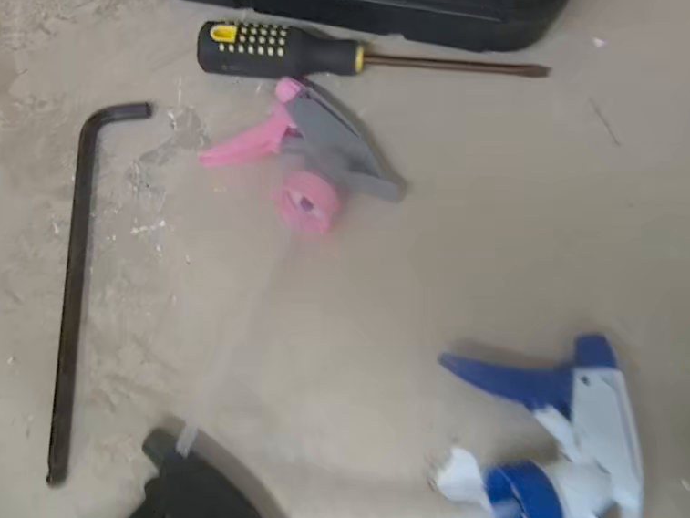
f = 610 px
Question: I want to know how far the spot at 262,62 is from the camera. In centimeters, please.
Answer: 34.4

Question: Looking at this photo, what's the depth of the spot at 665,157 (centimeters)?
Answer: 33.8

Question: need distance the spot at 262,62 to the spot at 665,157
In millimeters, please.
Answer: 210

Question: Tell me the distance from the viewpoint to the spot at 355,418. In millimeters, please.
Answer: 293

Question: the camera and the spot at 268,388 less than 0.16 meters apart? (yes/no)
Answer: no

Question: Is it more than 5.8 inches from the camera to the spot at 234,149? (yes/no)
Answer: yes

